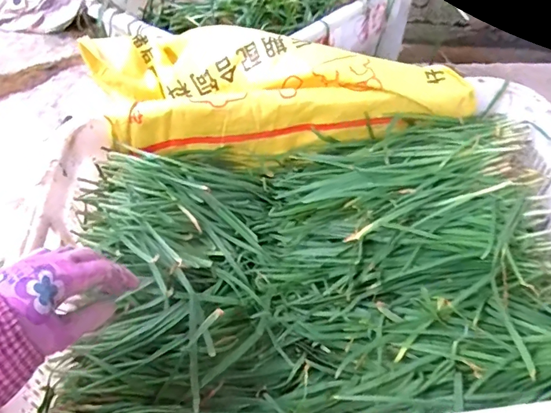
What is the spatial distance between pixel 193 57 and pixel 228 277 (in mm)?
342

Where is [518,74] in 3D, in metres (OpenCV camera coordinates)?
(0.681, -0.369, 1.263)

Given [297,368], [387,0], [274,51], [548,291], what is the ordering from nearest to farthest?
[297,368] → [548,291] → [274,51] → [387,0]

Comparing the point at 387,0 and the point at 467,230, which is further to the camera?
the point at 387,0

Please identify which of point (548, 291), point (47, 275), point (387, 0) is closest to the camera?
point (47, 275)

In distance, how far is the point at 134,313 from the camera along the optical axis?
49.5 centimetres

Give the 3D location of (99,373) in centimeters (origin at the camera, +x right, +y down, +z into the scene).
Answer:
(-17.4, 16.6, 44.7)

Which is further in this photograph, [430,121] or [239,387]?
[430,121]

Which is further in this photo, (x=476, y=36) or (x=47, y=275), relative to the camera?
(x=476, y=36)

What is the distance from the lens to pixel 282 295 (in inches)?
21.81

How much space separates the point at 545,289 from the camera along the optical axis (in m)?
0.564

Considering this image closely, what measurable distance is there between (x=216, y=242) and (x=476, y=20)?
1.459 m

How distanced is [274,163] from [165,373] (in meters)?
0.366

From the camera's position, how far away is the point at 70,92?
1387mm

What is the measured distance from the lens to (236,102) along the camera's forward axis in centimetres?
63.4

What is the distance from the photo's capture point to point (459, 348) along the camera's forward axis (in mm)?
504

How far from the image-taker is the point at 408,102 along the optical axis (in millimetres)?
643

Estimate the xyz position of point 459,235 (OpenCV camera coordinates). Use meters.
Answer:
(0.231, 0.037, 0.564)

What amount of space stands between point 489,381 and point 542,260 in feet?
0.599

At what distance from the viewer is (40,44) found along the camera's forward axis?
158.1 cm

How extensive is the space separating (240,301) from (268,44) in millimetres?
369

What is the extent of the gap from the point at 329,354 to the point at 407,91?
37.5cm

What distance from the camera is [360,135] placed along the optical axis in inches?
26.54
